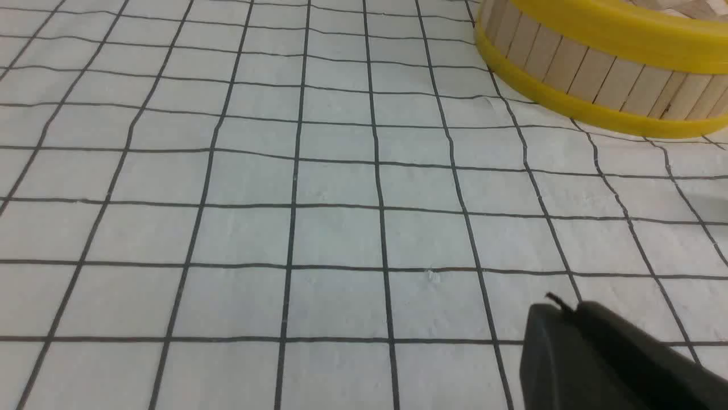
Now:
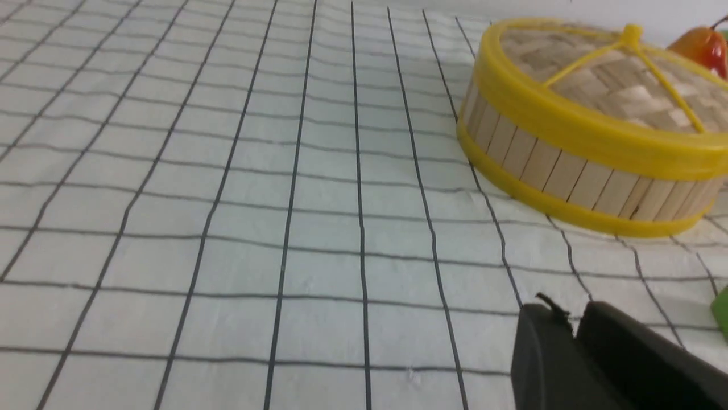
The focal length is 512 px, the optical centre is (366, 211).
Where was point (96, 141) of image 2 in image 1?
[95, 60]
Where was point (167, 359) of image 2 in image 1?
[183, 266]
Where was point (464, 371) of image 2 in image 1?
[484, 270]
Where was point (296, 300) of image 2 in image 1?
[310, 209]
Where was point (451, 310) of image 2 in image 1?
[471, 213]
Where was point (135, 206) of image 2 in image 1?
[139, 122]
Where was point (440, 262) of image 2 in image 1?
[458, 168]
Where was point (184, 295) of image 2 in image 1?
[196, 206]
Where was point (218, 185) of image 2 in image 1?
[223, 100]
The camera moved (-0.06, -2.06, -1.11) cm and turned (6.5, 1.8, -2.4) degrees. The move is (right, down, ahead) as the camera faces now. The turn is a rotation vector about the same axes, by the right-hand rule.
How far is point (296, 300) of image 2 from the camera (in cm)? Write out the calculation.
In image 1: (310, 209)
Lens distortion: small
Corrected for the turn = (310, 209) rotated by (-6.5, -1.8, 2.4) degrees = (292, 265)
Disparity in y = 265 − 300 = -35 px
Pixels from centre = 265 − 211 = 54 px
Depth = (focal length × move down − pixels from centre × move ahead) ÷ disparity = (512 × (-2.06) − 54 × (-1.11)) ÷ (-35) = (-1054.72 − (-59.94)) ÷ (-35) = -994.78 ÷ (-35) = 28.4 cm
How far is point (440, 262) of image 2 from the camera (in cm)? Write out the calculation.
In image 1: (458, 168)
Lens distortion: small
Corrected for the turn = (458, 168) rotated by (-6.5, -1.8, 2.4) degrees = (442, 230)
Disparity in y = 230 − 262 = -32 px
Pixels from centre = 230 − 211 = 19 px
Depth = (focal length × move down − pixels from centre × move ahead) ÷ disparity = (512 × (-2.06) − 19 × (-1.11)) ÷ (-32) = (-1054.72 − (-21.09)) ÷ (-32) = -1033.63 ÷ (-32) = 32.3 cm
